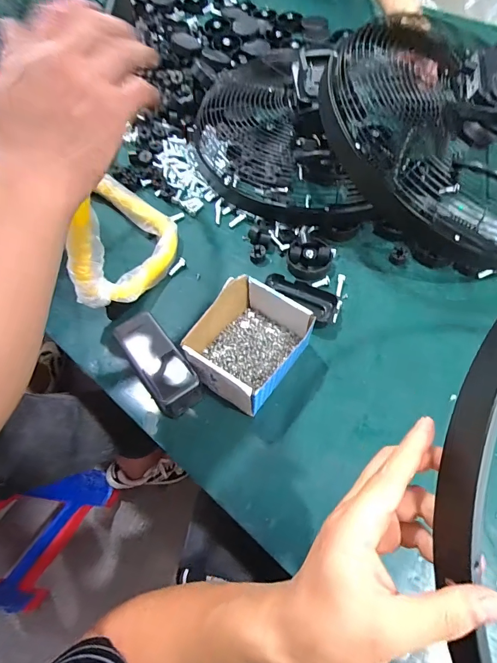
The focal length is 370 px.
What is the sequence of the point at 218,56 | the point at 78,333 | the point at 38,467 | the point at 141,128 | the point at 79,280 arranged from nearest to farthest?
1. the point at 79,280
2. the point at 78,333
3. the point at 38,467
4. the point at 141,128
5. the point at 218,56

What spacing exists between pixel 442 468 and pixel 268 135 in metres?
0.685

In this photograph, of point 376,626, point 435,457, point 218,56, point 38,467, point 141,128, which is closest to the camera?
point 376,626

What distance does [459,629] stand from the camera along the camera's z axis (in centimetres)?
18.9

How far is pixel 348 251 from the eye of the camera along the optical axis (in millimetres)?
582

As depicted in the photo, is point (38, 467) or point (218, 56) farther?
point (218, 56)

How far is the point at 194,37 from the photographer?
2.737 ft

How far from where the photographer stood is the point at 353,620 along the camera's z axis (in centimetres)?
19.9

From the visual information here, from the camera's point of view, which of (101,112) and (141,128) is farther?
(141,128)

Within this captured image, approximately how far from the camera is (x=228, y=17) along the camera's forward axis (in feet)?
2.978

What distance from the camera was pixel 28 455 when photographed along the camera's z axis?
0.548 meters

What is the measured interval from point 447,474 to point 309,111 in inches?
22.02

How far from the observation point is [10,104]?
0.246 metres

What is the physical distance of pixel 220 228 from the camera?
61.8cm

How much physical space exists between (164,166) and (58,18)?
1.391 feet

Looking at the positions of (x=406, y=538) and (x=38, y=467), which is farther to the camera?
(x=38, y=467)

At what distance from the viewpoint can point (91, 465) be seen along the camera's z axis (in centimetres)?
65.3

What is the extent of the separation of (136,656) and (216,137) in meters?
0.754

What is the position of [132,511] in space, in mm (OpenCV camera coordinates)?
(-327, 510, 1028)

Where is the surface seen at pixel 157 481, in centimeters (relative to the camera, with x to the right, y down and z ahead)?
(-25.4, 41.7, 101.4)

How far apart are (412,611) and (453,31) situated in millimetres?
716

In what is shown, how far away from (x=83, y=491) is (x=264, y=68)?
3.333ft

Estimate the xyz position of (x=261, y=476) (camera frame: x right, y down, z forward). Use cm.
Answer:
(1.5, 16.6, 41.8)
